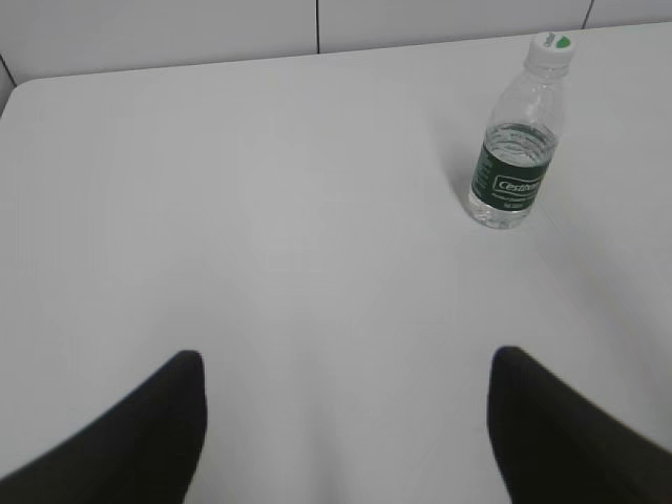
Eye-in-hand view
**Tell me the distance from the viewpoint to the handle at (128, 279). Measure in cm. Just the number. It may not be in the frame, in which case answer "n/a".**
n/a

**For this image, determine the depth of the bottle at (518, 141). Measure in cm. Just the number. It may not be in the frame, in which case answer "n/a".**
42.1

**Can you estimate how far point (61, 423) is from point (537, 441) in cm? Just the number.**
37.9

